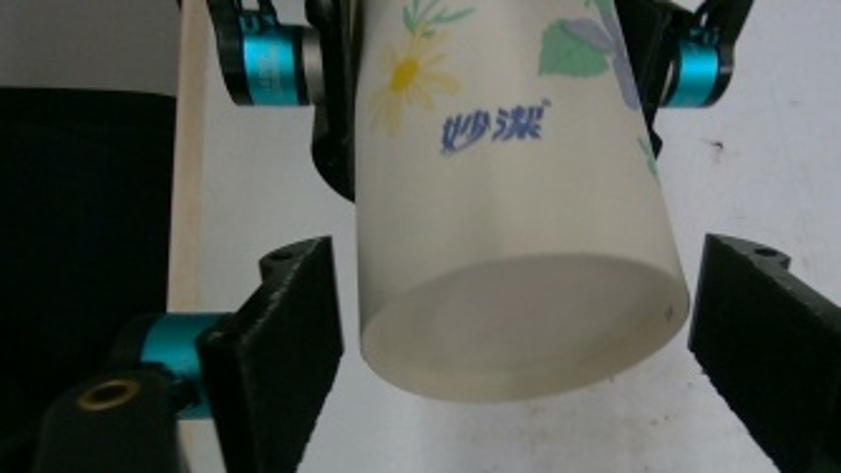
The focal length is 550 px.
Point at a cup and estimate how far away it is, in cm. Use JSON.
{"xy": [507, 240], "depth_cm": 8.4}
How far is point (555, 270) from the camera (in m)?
0.088
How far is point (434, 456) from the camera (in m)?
0.232
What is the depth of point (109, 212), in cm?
36.9
